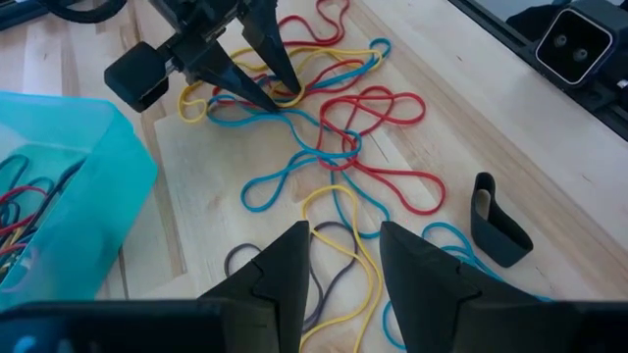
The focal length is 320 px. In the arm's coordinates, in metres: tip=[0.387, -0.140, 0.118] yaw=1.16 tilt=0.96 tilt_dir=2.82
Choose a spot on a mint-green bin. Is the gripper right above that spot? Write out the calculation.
Mint-green bin: pixel (64, 131)
Where the gripper would land: (356, 307)
Gap right in the image ≈ -0.236 m
Gap up in the image ≈ 0.139 m
Image right, in the arm's axes = (cos(yaw), sin(yaw)) = (cos(1.16), sin(1.16)) = (0.399, 0.917)
Image up, in the arm's axes = (-sin(yaw), cos(yaw)) = (-0.917, 0.399)
Move = gap right × image right + gap up × image up = -0.236 × (0.399, 0.917) + 0.139 × (-0.917, 0.399) = (-0.222, -0.161) m
Target = tip + move = (0.387, -0.140) + (-0.222, -0.161) = (0.165, -0.301) m
Distance to move = √((-0.222)² + (-0.161)²) = 0.274 m
Lined up (within 0.02 m)? 0.274 ≥ 0.02, so no
